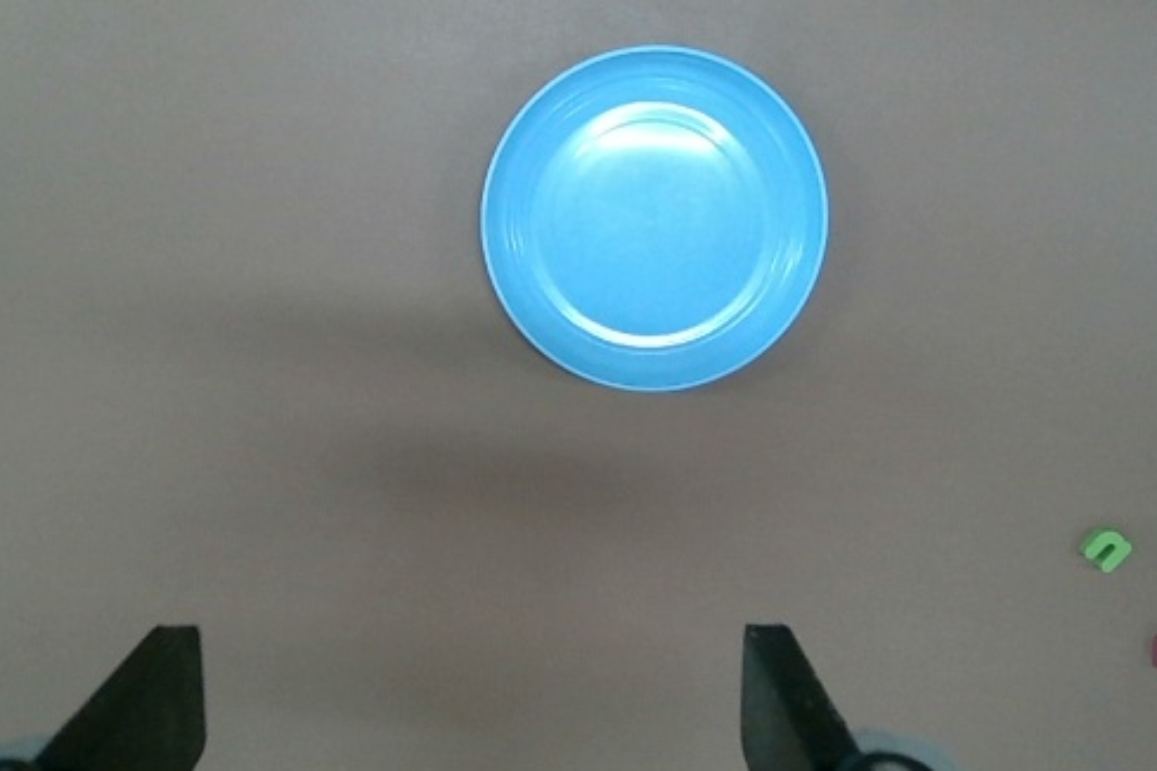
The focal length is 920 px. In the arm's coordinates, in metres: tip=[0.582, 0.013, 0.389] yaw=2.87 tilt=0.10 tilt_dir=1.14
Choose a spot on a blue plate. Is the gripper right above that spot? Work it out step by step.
Blue plate: at (654, 218)
Spot straight below the gripper: (525, 287)
Offset right in the picture ≈ 0.077 m
Offset up in the picture ≈ 0.037 m
Picture right, in the arm's axes = (cos(yaw), sin(yaw)) = (cos(2.87), sin(2.87)) = (-0.963, 0.268)
Picture up, in the arm's axes = (-sin(yaw), cos(yaw)) = (-0.268, -0.963)
Move = offset right · picture right + offset up · picture up = 0.077 · (-0.963, 0.268) + 0.037 · (-0.268, -0.963) = (-0.084, -0.015) m
Target = tip + move = (0.582, 0.013) + (-0.084, -0.015) = (0.498, -0.002) m
Distance to move = √((-0.084)² + (-0.015)²) = 0.085 m
Lined up (within 0.02 m)? 0.085 ≥ 0.02, so no
